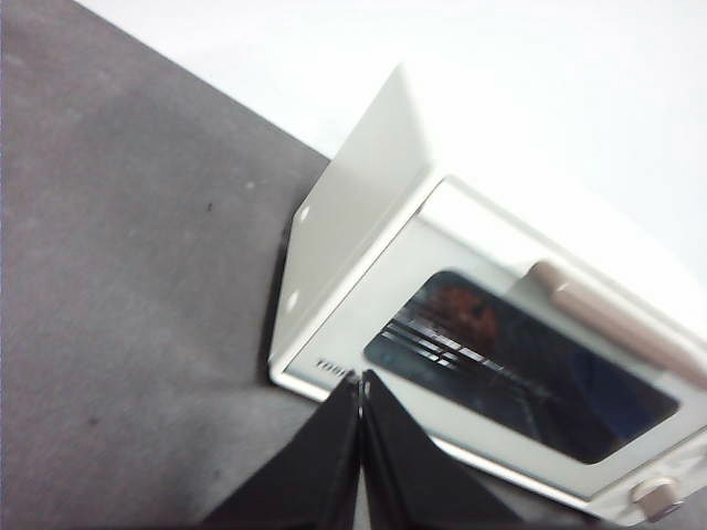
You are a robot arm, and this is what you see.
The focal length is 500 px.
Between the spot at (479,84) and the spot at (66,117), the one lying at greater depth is the spot at (479,84).
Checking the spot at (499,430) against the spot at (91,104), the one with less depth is the spot at (499,430).
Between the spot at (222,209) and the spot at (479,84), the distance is 0.40 metres.
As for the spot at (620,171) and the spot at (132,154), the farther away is the spot at (620,171).
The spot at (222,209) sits 0.50 metres from the camera.
